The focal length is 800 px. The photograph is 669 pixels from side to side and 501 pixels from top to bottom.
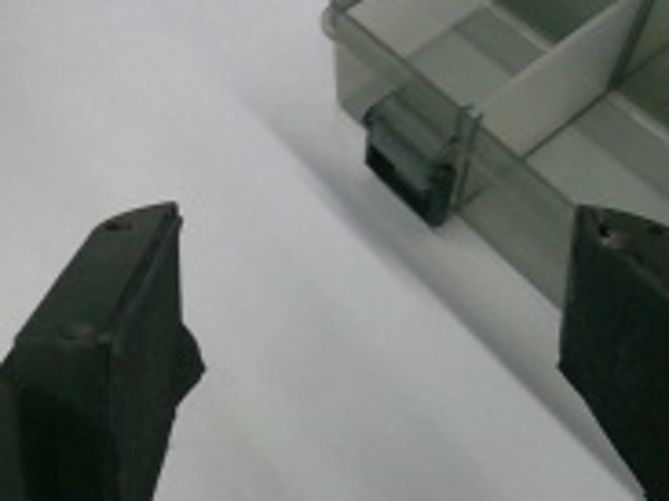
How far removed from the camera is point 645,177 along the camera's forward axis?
21.5 centimetres

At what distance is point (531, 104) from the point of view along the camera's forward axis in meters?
0.194

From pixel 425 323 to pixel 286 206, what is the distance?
1.91 inches

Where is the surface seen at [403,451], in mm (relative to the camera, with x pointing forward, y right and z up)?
(182, 16, -45)

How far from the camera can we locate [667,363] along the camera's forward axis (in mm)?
78

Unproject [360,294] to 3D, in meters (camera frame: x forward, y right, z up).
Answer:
(0.201, 0.006, -0.011)

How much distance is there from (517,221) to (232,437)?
0.082 m

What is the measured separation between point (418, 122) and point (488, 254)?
0.042 metres

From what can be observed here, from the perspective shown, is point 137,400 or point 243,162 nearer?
point 137,400

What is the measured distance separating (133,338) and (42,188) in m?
0.157

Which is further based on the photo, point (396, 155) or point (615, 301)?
point (396, 155)

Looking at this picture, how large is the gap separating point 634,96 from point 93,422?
7.62 inches

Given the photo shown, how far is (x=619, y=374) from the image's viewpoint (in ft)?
0.281

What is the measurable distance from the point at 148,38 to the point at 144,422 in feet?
0.616

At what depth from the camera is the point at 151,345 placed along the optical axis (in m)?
0.080

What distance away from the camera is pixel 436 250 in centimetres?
20.6

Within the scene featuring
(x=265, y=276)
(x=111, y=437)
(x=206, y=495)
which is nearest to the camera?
(x=111, y=437)

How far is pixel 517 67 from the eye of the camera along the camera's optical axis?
233mm

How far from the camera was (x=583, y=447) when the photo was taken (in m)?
0.182

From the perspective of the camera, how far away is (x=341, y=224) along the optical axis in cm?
21.0

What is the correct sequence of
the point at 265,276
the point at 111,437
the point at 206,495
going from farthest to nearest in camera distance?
the point at 265,276, the point at 206,495, the point at 111,437

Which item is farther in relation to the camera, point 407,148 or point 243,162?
point 243,162

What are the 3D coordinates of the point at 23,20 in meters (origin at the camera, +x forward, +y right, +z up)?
(0.247, -0.099, 0.074)
